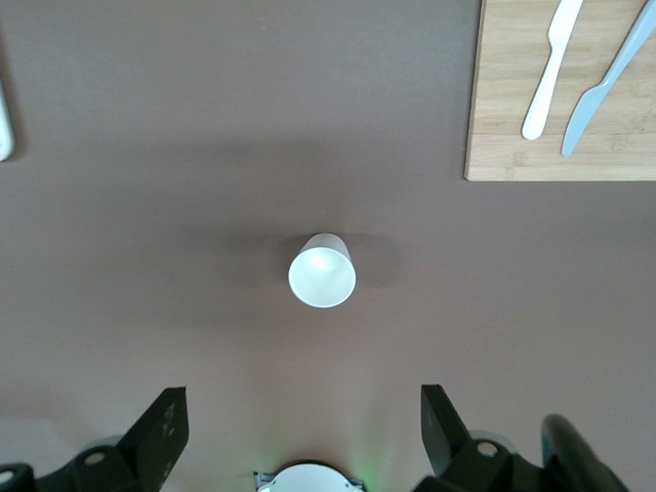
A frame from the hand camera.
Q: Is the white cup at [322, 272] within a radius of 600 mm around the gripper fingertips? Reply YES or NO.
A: YES.
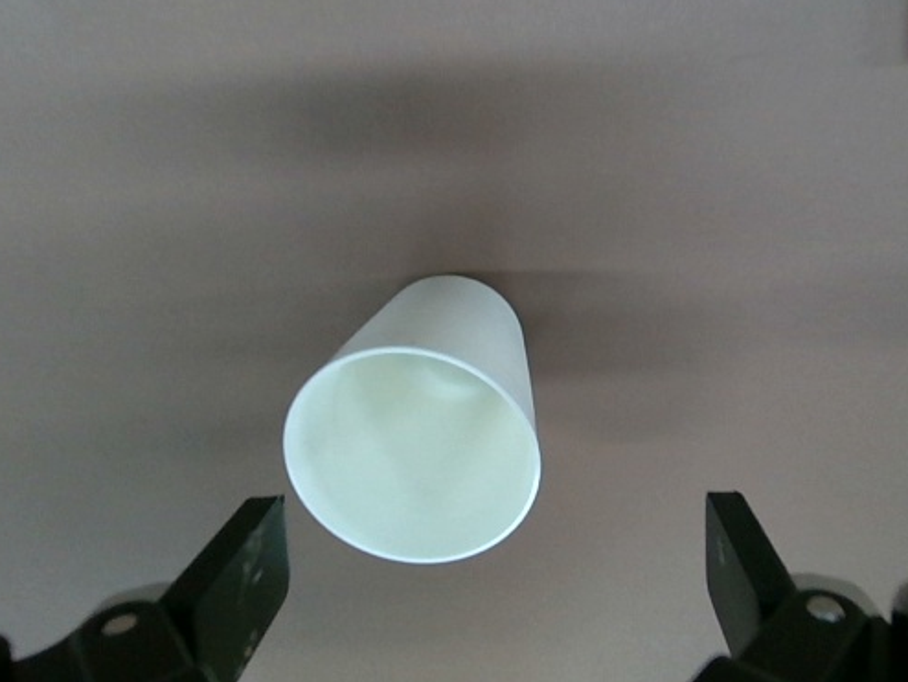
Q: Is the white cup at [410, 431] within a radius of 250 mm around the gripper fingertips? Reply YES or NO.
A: YES.
